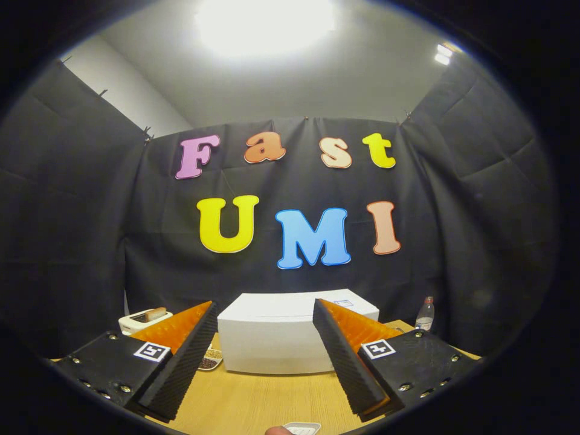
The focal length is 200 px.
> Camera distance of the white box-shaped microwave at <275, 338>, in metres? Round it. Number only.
0.38
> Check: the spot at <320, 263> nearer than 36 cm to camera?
no
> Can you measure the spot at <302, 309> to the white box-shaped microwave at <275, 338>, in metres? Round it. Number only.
0.12
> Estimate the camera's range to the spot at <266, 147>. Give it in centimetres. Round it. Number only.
106
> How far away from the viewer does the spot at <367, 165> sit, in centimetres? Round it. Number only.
105
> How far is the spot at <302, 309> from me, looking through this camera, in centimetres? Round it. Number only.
47
